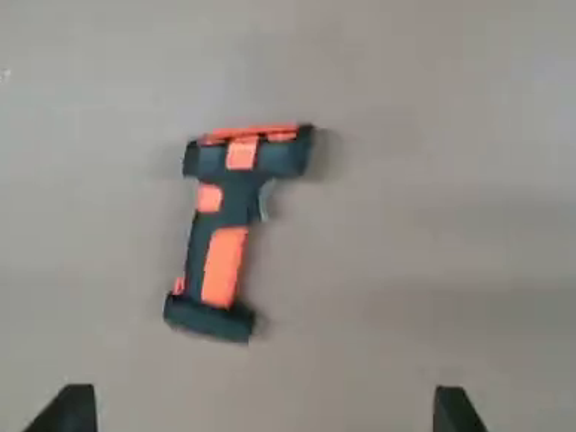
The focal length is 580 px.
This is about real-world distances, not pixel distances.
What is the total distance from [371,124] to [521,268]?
0.184 metres

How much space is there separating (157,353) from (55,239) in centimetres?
14.2

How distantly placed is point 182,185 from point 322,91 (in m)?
0.150

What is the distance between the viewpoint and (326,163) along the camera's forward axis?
0.508m

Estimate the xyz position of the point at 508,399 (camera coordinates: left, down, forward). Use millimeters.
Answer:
(-201, 167, 522)

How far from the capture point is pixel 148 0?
502 mm

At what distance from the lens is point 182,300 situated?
20.28 inches

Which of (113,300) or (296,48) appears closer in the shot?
(296,48)

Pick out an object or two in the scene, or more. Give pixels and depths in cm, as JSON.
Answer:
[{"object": "black-and-orange handheld scanner", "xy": [222, 233], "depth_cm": 50.1}]

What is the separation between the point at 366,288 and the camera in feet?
1.705

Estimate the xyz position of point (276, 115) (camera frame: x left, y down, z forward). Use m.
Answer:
(0.010, -0.088, 0.506)

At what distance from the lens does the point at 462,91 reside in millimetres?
490

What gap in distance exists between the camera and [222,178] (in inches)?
19.37

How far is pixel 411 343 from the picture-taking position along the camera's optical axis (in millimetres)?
522

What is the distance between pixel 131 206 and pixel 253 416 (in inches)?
8.89

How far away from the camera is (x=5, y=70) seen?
52.0cm

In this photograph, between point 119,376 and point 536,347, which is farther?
point 119,376
